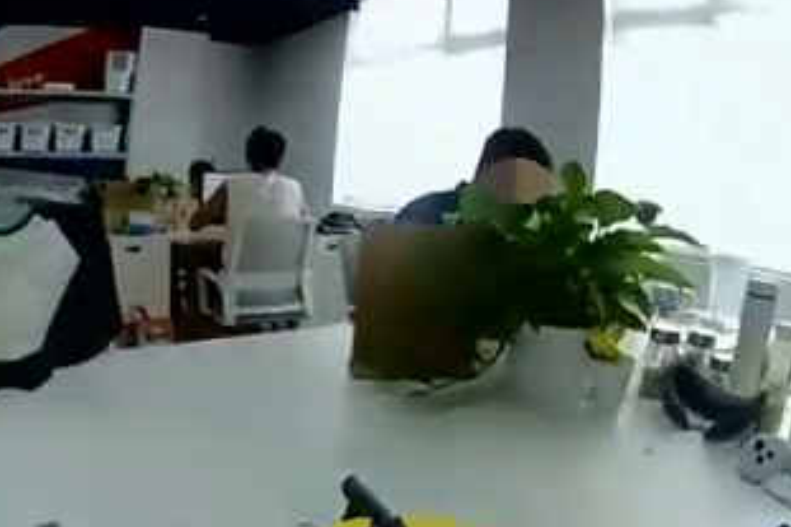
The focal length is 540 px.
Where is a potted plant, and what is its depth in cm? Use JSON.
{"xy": [568, 258], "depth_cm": 73.8}
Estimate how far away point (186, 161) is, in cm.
469.9
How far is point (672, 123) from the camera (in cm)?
216.2
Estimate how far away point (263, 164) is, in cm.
272.7
